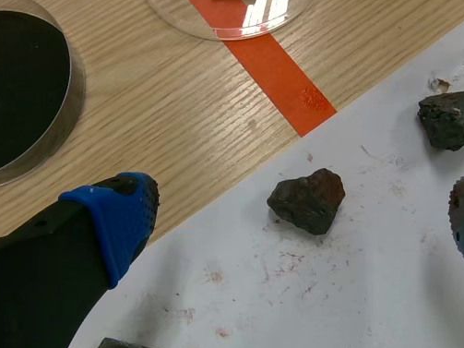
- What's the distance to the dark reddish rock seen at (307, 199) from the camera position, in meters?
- 0.132 m.
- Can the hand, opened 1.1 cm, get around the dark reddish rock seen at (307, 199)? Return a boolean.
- False
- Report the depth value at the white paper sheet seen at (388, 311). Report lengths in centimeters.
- 13.9 cm.
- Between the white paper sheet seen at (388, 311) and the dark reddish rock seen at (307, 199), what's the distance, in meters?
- 0.054 m.
